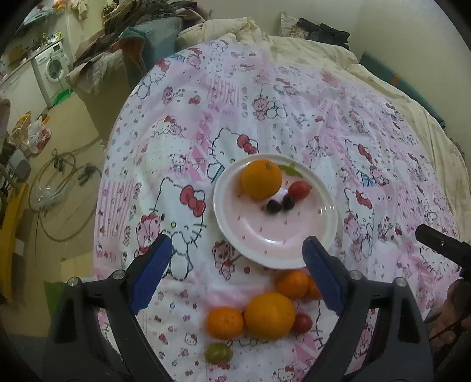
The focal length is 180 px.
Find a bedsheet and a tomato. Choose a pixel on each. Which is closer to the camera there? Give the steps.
Bedsheet: pixel (294, 102), depth ≈ 45.5 cm
Tomato: pixel (299, 189), depth ≈ 28.6 cm
Depths: 28.6 < 45.5
Closer to the camera: tomato
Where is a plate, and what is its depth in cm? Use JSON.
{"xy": [275, 258], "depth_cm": 22.4}
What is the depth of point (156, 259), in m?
0.088
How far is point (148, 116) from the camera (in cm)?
32.6
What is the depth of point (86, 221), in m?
0.671
